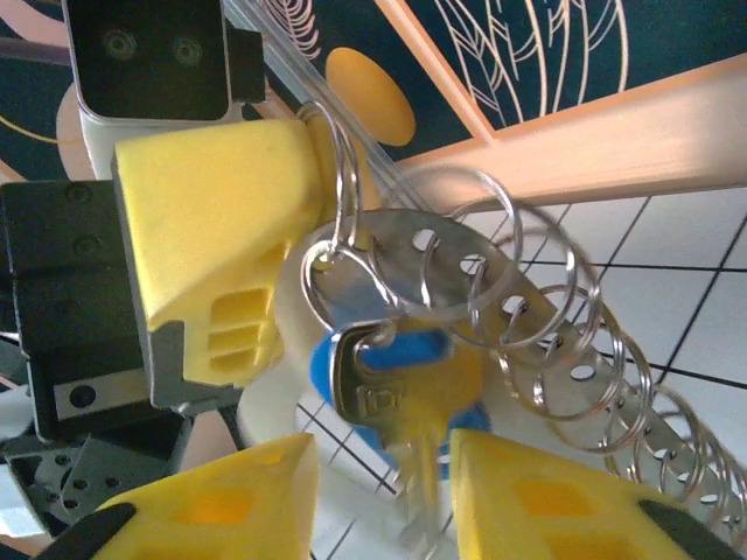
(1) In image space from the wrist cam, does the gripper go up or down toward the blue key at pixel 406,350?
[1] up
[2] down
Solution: [1] up
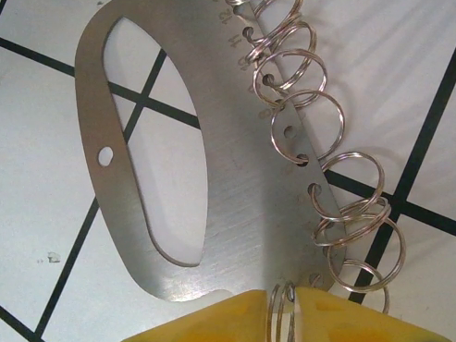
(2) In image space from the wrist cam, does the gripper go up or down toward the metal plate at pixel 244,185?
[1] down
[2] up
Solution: [2] up
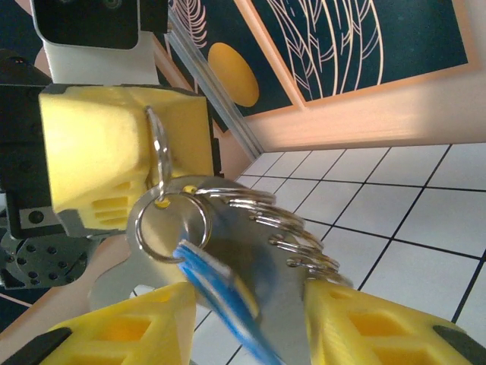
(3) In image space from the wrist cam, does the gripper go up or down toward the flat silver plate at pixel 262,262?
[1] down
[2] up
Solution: [2] up
